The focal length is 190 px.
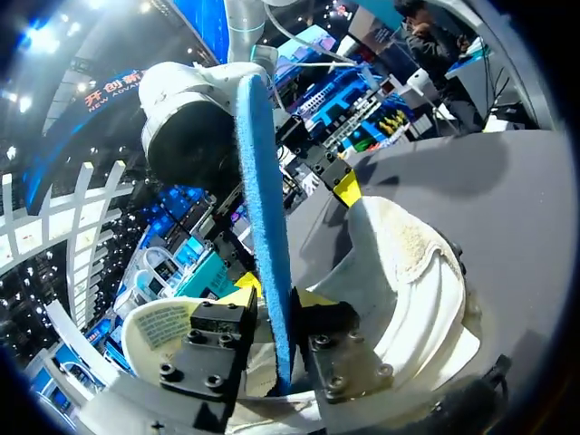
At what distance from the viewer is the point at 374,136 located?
6.750 feet

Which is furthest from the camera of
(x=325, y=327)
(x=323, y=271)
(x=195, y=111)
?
(x=323, y=271)

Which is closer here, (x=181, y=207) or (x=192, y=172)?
(x=192, y=172)

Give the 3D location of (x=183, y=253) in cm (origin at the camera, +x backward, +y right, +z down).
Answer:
(-568.8, -332.9, 120.4)

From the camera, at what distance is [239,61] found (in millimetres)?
424

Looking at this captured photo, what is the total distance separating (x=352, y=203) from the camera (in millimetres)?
121

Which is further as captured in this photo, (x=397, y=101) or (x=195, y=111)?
(x=397, y=101)

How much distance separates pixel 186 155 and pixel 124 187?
6587mm

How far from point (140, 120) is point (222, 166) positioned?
572.6 cm

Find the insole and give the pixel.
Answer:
(264, 227)

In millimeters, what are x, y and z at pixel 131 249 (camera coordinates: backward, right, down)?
(-5456, -5686, 1222)

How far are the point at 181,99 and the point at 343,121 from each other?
2.458 meters

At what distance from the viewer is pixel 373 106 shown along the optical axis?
1.960m

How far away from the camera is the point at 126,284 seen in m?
4.678

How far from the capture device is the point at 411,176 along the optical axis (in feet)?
0.890

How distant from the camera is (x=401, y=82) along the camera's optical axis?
3342mm

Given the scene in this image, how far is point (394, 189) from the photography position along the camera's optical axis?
295 millimetres

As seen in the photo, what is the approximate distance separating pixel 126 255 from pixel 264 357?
791.4 cm
